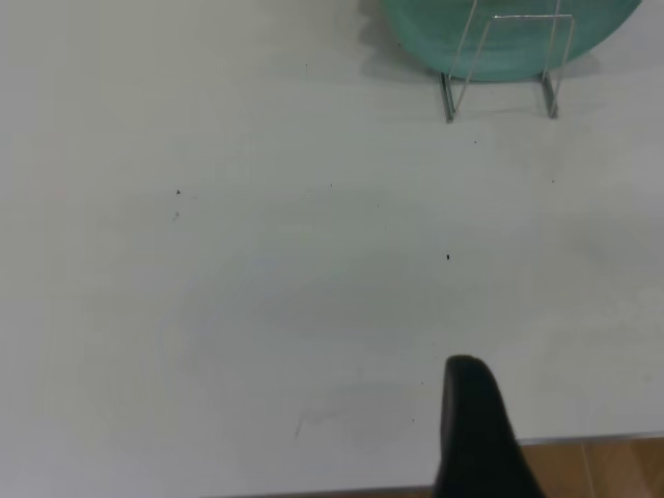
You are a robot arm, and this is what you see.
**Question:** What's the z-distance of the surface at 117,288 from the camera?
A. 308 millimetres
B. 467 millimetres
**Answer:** B. 467 millimetres

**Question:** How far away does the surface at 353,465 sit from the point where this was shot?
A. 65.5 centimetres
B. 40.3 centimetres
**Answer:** B. 40.3 centimetres

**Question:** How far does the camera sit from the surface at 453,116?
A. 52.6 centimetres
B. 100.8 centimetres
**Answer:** A. 52.6 centimetres

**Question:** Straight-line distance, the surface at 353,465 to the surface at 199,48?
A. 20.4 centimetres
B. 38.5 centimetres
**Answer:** B. 38.5 centimetres

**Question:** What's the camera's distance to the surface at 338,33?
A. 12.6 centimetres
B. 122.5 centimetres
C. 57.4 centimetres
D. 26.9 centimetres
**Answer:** C. 57.4 centimetres

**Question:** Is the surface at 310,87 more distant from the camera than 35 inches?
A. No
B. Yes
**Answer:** A. No

